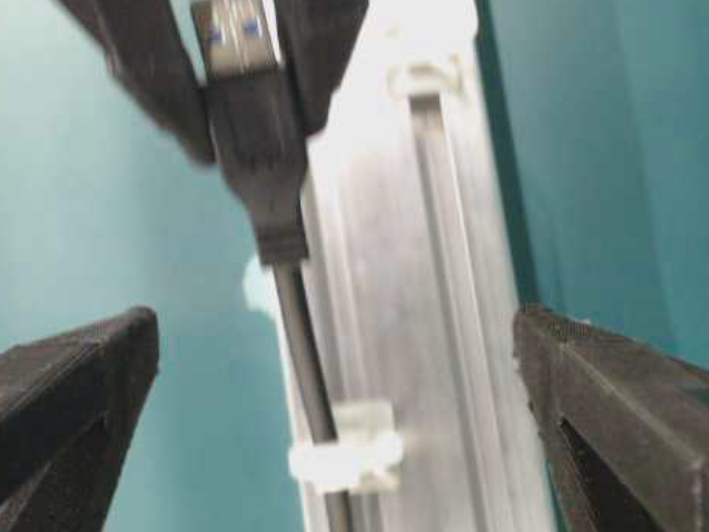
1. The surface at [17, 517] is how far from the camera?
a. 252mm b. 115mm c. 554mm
b.
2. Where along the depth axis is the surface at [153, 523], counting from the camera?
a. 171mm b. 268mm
b.
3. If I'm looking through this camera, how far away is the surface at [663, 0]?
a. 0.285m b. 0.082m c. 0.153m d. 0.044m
a.
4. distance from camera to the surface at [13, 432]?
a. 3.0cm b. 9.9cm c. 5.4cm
b.
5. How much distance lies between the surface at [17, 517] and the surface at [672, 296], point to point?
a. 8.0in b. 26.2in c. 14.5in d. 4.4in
a.
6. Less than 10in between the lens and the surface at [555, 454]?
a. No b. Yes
b.
